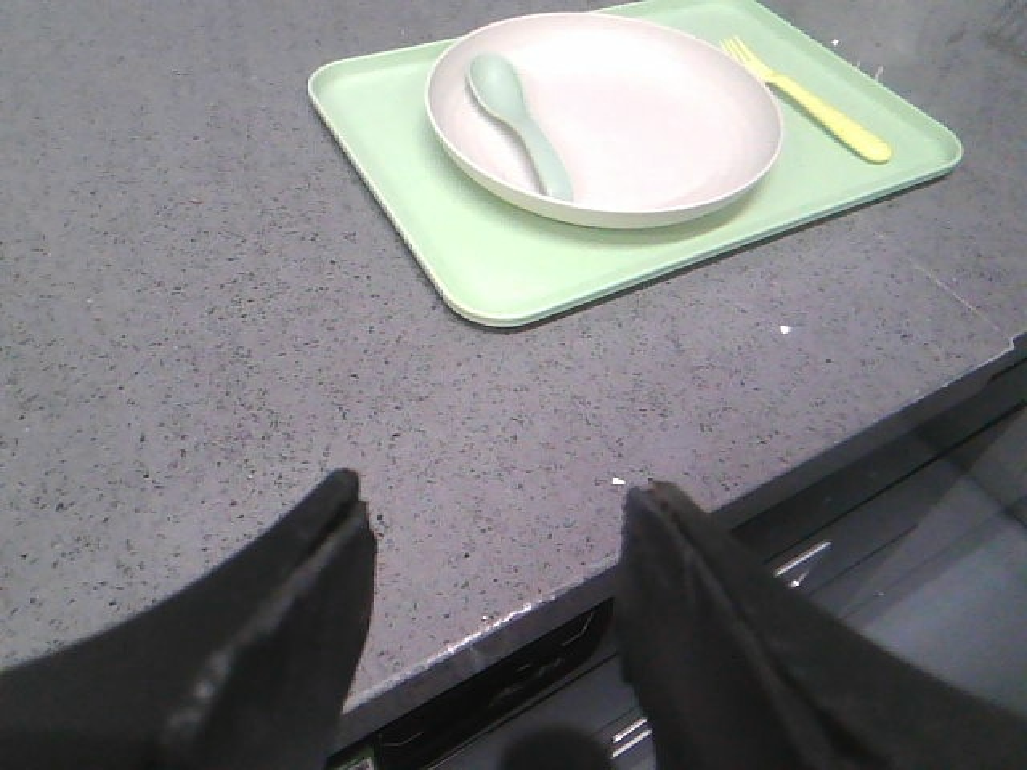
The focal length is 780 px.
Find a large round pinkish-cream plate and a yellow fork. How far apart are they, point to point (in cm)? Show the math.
Large round pinkish-cream plate: pixel (661, 127), depth ≈ 52.1 cm
Yellow fork: pixel (868, 145), depth ≈ 52.2 cm
Difference in the image plane ≈ 13.7 cm
Depth difference = 52.2 - 52.1 = 0.1 cm
Straight-line distance = √(difference in the image plane² + depth difference²) = √(13.7² + 0.1²) = 13.7 cm
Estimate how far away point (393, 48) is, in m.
0.577
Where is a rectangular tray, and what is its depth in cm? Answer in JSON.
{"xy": [504, 265], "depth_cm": 42.7}
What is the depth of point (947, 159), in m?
0.517
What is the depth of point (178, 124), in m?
0.496
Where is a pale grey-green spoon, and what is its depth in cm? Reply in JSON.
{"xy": [493, 81], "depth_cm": 51.2}
